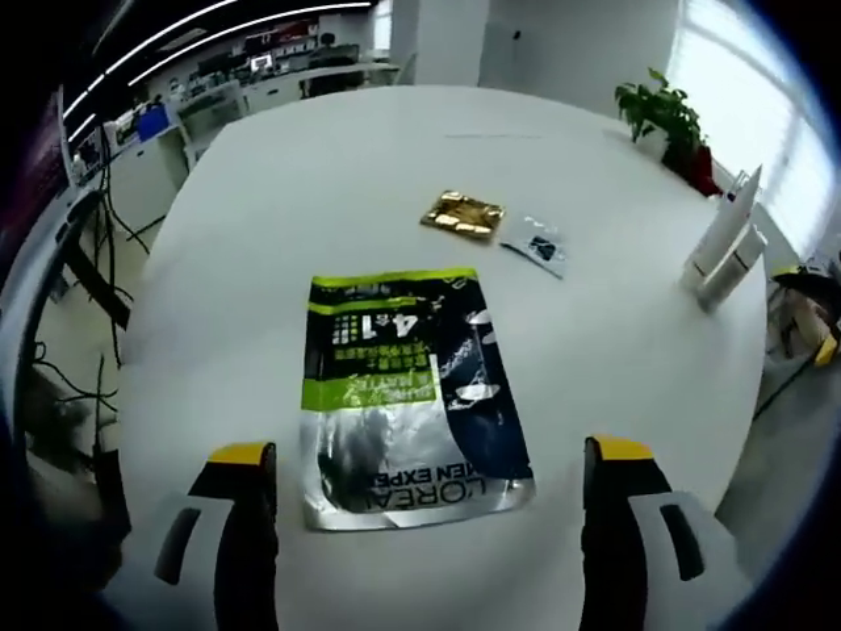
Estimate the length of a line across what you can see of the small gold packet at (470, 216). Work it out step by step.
True size ≈ 6.4 cm
Edge pixels: (432, 205), (499, 226)
Apparent size = √((499 − 432)² + (226 − 205)²) = 70 px
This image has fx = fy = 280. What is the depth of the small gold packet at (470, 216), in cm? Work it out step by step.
Distance from the camera = focal length × true size ÷ apparent size = 280 × 6.4 ÷ 70 = 25.6 cm
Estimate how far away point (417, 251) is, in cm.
21.1
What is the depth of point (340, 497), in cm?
11.2
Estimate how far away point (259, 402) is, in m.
0.136
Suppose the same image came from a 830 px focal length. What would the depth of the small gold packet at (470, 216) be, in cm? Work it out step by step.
Distance from the camera = focal length × true size ÷ apparent size = 830 × 6.4 ÷ 70 = 75.9 cm
